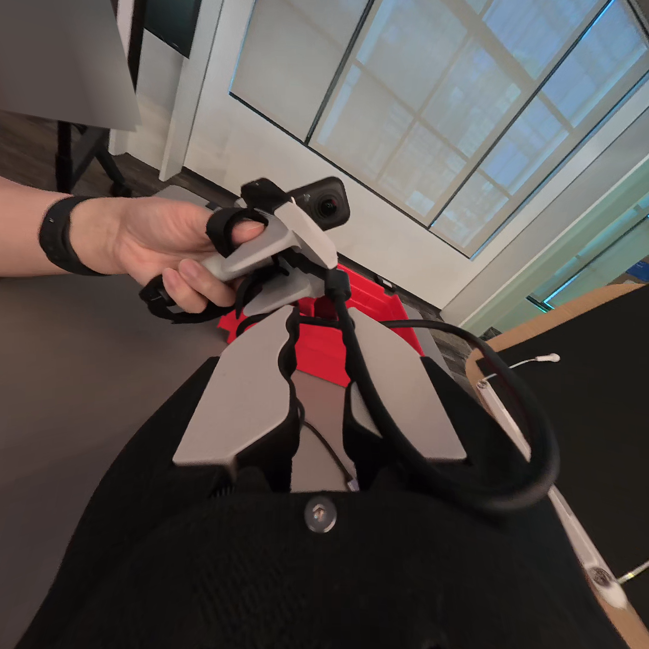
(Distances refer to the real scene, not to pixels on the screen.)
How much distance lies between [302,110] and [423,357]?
2.93 metres

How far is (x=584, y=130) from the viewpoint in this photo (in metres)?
2.56

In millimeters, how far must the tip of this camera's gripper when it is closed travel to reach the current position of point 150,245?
147

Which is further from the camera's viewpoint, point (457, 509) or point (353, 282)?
point (353, 282)

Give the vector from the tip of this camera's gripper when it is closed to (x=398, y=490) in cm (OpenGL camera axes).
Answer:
(1.7, -4.2, 8.8)

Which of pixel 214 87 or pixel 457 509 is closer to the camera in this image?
pixel 457 509

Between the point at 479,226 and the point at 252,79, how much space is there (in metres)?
2.64

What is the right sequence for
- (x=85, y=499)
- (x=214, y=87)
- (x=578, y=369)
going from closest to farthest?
(x=85, y=499) → (x=578, y=369) → (x=214, y=87)

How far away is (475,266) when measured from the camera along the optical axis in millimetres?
3280

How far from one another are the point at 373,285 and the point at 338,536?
51.3cm

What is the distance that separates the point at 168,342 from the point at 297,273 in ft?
0.74

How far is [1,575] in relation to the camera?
6.24 inches

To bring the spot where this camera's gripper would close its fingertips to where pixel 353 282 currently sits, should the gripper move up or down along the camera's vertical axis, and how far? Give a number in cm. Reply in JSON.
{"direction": "up", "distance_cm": 7.5}

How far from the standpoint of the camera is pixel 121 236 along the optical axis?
7.91 inches

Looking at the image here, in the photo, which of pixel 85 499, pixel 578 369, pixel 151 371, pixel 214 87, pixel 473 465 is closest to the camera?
pixel 473 465

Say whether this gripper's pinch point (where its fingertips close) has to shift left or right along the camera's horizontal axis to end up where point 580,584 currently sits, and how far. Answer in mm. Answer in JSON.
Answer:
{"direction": "right", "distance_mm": 44}

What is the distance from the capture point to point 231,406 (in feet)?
0.25

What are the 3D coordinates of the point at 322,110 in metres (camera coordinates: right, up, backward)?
(-0.016, 1.851, -2.350)

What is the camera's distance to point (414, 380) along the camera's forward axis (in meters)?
0.09

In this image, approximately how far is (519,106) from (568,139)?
2.096 ft

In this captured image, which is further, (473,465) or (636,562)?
(636,562)

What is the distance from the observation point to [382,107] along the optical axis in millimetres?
2377

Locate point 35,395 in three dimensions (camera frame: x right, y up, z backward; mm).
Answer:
(-238, -58, -225)

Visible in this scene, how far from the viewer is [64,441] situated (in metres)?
0.21

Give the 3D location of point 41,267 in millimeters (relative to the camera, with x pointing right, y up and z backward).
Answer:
(-232, 47, -223)

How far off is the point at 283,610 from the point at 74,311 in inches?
14.49

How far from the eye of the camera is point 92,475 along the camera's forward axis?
209mm
